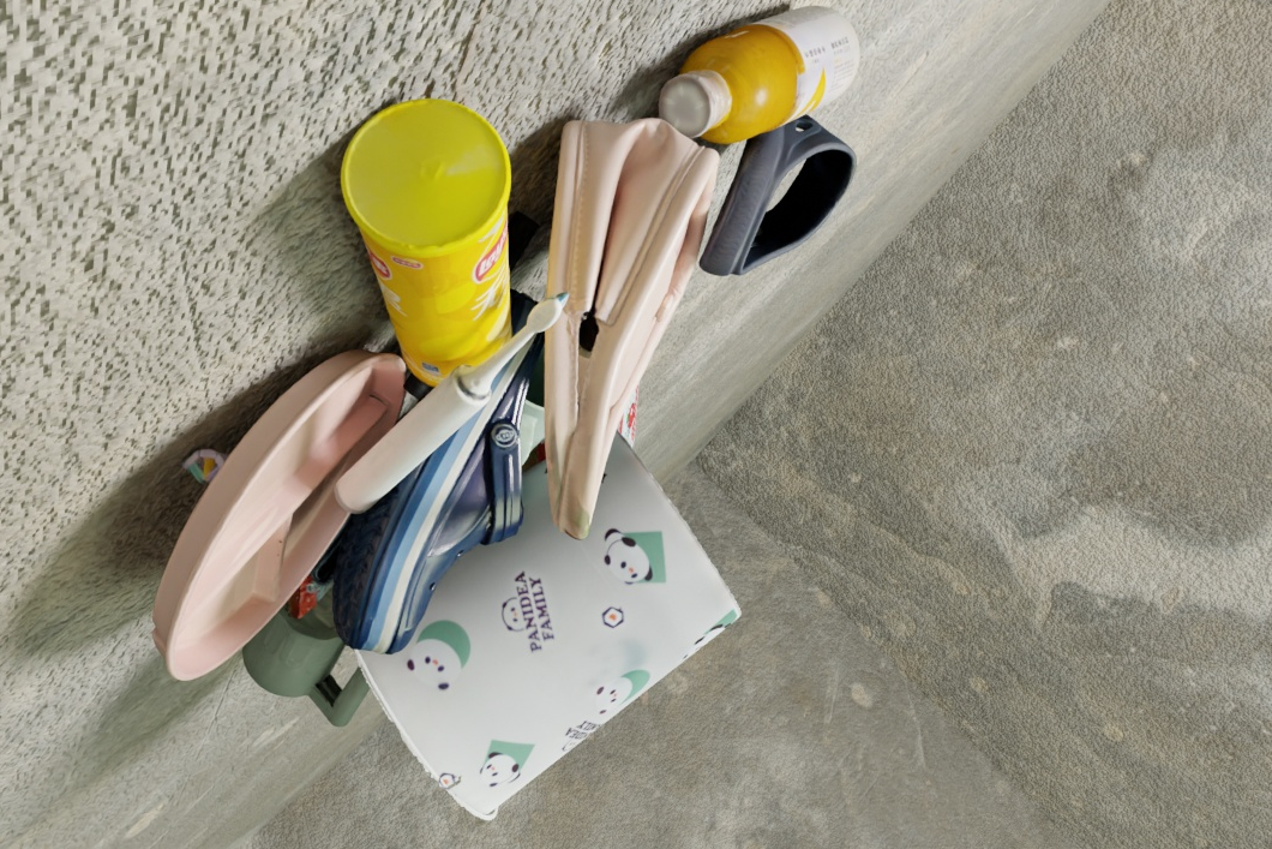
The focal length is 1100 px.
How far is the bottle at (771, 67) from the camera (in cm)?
70.8
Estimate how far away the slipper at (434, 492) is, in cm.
72.2
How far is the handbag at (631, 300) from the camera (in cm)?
66.7
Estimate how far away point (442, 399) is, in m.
0.596
